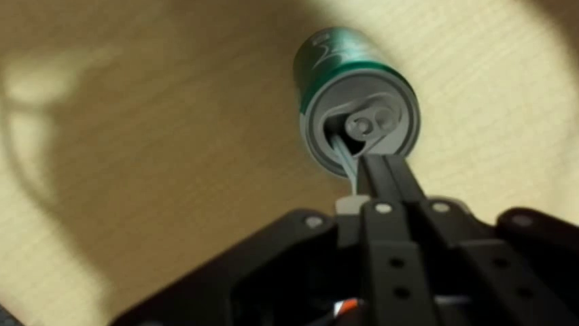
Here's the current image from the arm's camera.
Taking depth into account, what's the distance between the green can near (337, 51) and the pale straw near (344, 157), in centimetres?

5.8

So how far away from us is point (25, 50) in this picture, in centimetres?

31.1

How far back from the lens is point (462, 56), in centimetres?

31.8

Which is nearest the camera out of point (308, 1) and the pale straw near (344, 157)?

pale straw near (344, 157)

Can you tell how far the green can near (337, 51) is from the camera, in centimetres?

24.6

